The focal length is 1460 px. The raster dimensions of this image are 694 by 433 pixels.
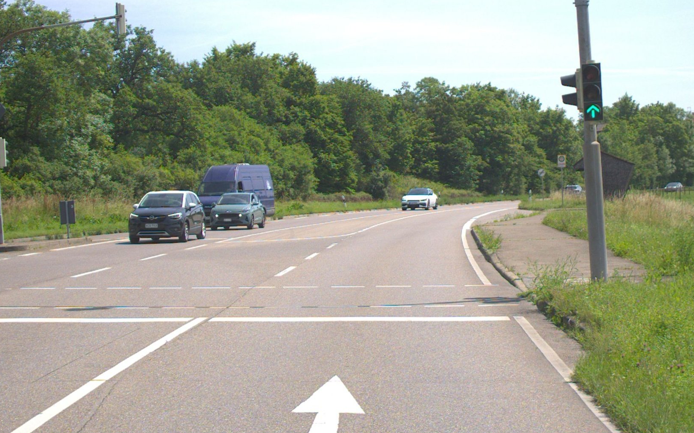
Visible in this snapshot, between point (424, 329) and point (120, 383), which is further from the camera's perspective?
point (424, 329)

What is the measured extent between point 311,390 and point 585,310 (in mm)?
5435

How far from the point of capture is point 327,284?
2326cm

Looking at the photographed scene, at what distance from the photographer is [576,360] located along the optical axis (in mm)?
12983

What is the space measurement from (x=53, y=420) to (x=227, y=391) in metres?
1.67

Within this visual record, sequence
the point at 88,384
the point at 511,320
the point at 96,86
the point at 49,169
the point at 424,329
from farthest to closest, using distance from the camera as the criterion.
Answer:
the point at 96,86 > the point at 49,169 > the point at 511,320 > the point at 424,329 > the point at 88,384

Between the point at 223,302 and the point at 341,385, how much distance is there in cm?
858

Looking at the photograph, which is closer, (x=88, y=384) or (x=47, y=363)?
(x=88, y=384)

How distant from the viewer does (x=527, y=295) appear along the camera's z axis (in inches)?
802

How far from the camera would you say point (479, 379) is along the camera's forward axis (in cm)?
1176

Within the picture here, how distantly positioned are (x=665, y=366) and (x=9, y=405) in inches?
191

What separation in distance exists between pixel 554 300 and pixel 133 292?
22.4 feet

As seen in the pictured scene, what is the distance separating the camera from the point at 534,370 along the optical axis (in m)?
12.3

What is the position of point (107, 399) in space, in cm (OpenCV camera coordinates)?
(-175, 132, 1063)

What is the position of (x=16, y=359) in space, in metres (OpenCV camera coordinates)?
(-2.95, 1.27, 13.07)

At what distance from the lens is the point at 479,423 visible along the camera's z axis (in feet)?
31.8

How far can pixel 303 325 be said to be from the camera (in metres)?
16.3

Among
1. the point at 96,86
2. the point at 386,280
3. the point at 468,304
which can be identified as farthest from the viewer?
the point at 96,86

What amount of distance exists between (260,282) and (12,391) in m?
12.9

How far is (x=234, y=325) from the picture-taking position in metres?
16.2

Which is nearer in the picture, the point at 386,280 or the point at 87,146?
the point at 386,280

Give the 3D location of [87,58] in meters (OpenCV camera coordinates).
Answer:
(-13.94, -8.44, 78.49)

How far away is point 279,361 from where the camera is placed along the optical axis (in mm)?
12988
